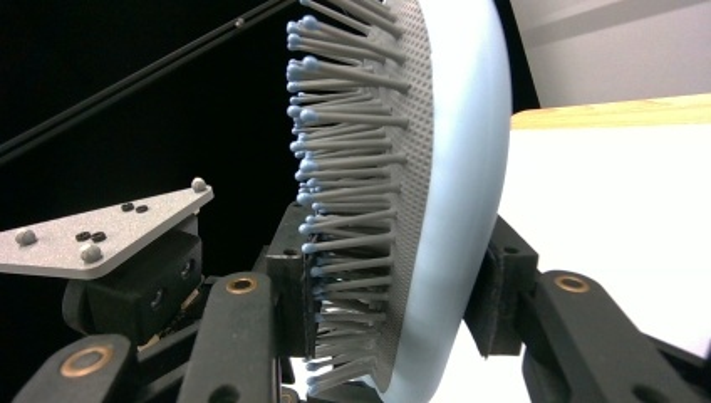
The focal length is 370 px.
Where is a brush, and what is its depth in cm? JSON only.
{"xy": [398, 86], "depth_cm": 7.3}
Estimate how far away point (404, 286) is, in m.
0.078
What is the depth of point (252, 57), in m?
1.137
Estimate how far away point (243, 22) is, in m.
1.077
